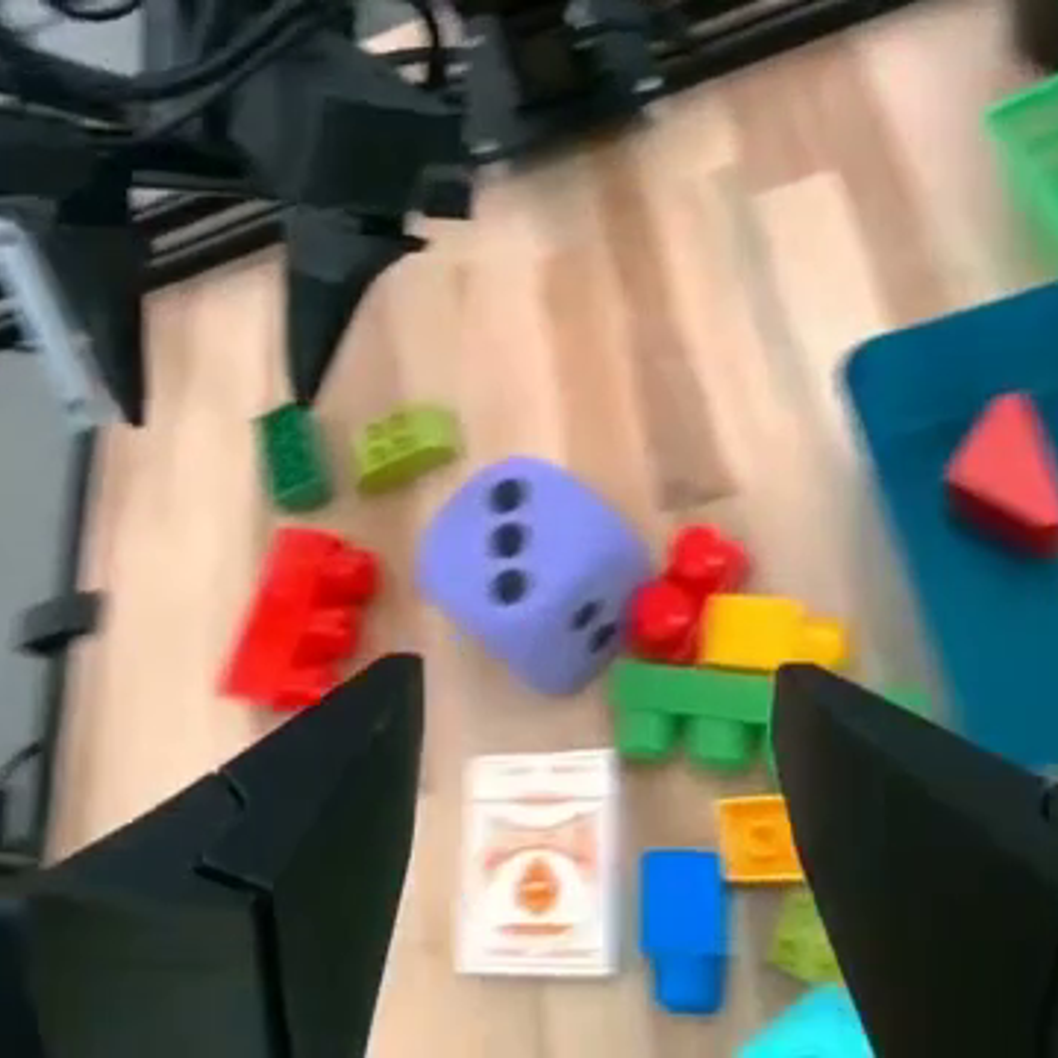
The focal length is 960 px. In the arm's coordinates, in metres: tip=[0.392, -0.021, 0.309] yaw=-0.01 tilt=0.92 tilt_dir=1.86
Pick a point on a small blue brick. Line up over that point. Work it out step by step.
Small blue brick: at (680, 877)
Spot straight below the gripper: (829, 953)
Gap right in the image ~ -0.050 m
Gap up in the image ~ 0.026 m
Image right, in the arm's axes = (cos(yaw), sin(yaw)) = (cos(-0.01), sin(-0.01)) = (1.000, -0.010)
Image up, in the arm's axes = (-sin(yaw), cos(yaw)) = (0.010, 1.000)
Move = gap right * image right + gap up * image up = -0.050 * (1.000, -0.010) + 0.026 * (0.010, 1.000) = (-0.050, 0.026) m
Target = tip + move = (0.392, -0.021) + (-0.050, 0.026) = (0.342, 0.005) m
Distance to move = sqrt((-0.050)**2 + 0.026**2) = 0.056 m
Lined up before moving (within 0.02 m)? 0.056 >= 0.02, so no
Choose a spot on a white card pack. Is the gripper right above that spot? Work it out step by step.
White card pack: at (539, 915)
Spot straight below the gripper: (829, 953)
Gap right in the image ~ -0.113 m
Gap up in the image ~ 0.017 m
Image right, in the arm's axes = (cos(yaw), sin(yaw)) = (cos(-0.01), sin(-0.01)) = (1.000, -0.010)
Image up, in the arm's axes = (-sin(yaw), cos(yaw)) = (0.010, 1.000)
Move = gap right * image right + gap up * image up = -0.113 * (1.000, -0.010) + 0.017 * (0.010, 1.000) = (-0.113, 0.018) m
Target = tip + move = (0.392, -0.021) + (-0.113, 0.018) = (0.279, -0.003) m
Distance to move = sqrt((-0.113)**2 + 0.018**2) = 0.114 m
Lined up (within 0.02 m)? 0.114 >= 0.02, so no
